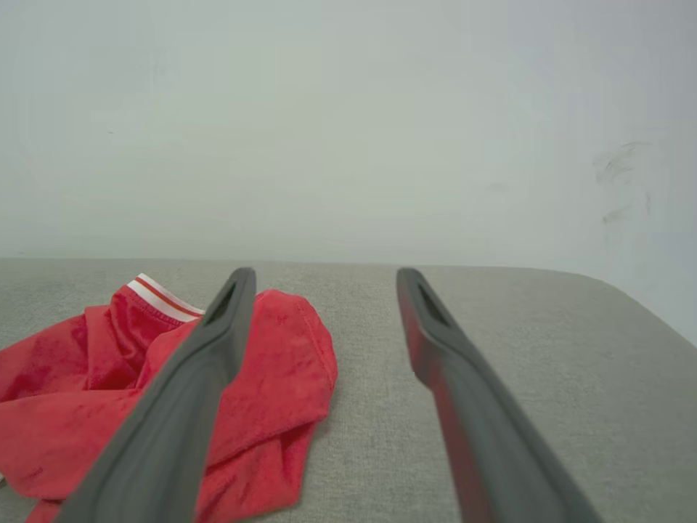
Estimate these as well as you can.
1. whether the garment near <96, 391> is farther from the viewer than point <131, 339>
Nope
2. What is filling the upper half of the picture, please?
It is a plain, pale wall with a few faint smudges.
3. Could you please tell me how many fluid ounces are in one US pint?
16 US fluid ounces
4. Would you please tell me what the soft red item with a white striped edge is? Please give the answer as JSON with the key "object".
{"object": "garment"}
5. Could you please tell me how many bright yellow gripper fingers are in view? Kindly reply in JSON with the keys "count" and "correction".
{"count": 0, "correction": "The two gripper fingers in view are dark grey, not bright yellow."}
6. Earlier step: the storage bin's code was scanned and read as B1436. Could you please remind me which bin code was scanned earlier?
B1436
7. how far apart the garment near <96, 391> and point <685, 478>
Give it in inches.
14.5
